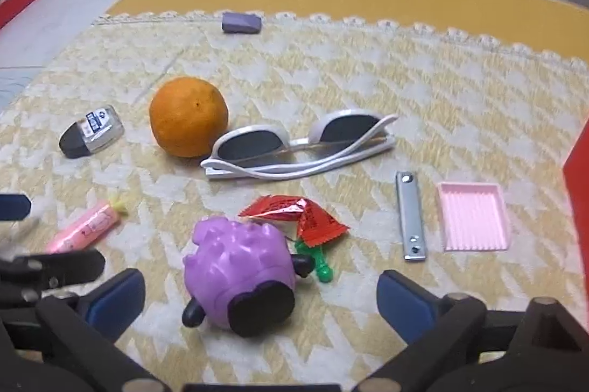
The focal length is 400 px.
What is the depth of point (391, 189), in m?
0.243
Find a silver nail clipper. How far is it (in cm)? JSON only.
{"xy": [409, 214], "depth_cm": 22.2}
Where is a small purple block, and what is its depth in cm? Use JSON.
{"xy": [240, 22], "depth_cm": 37.5}
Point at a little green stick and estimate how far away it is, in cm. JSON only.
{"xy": [321, 263], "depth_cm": 20.9}
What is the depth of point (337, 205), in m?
0.240
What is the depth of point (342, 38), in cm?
35.7
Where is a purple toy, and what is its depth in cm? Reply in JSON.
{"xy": [236, 276], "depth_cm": 17.1}
